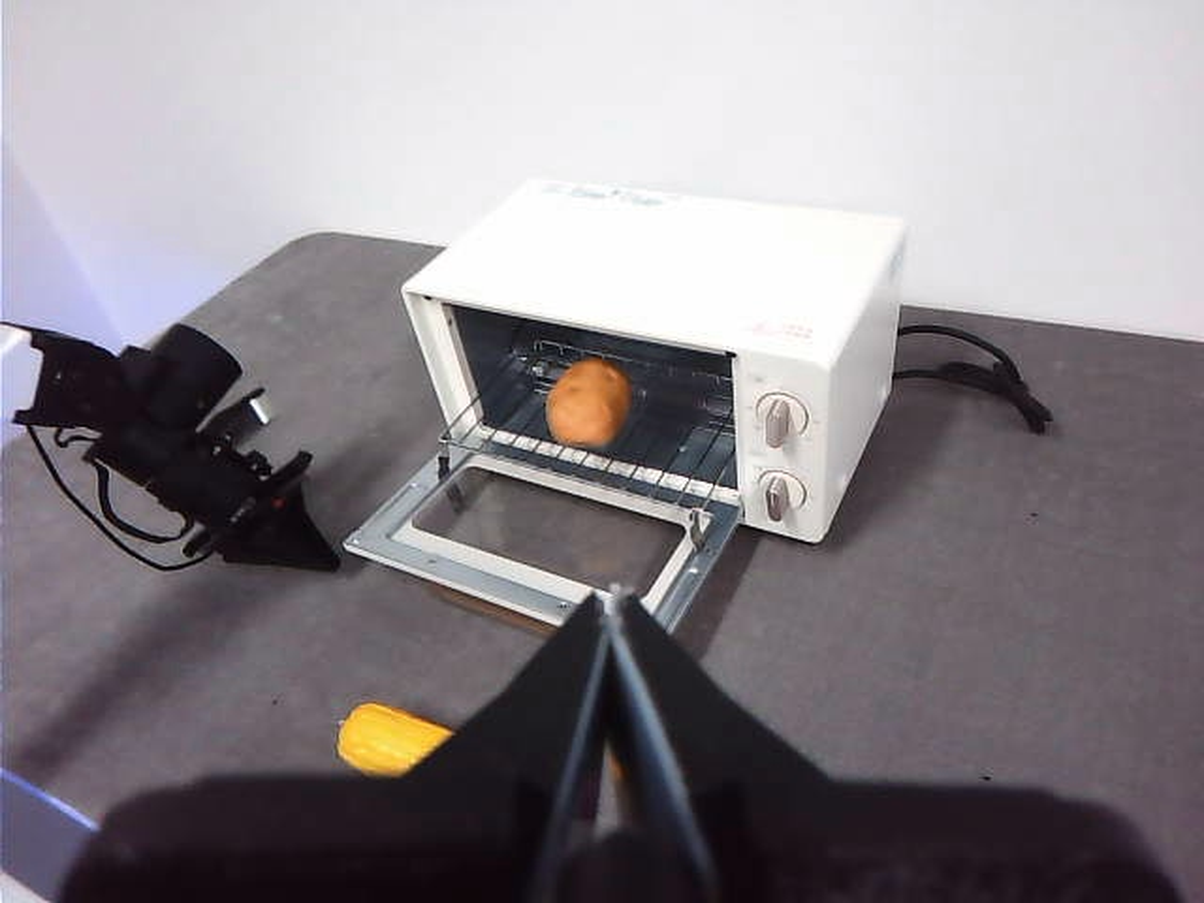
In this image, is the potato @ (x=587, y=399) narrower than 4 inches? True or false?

true

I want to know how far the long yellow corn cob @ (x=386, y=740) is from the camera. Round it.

22 inches

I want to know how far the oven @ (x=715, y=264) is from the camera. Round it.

26 inches

